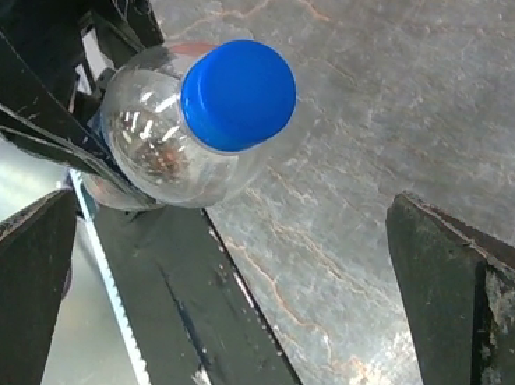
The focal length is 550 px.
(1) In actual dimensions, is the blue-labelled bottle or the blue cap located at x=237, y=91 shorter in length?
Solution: The blue cap.
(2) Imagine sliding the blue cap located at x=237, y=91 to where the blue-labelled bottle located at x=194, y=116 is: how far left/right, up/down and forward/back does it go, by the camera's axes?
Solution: Left: 1.2 cm / down: 0.7 cm / forward: 0.3 cm.
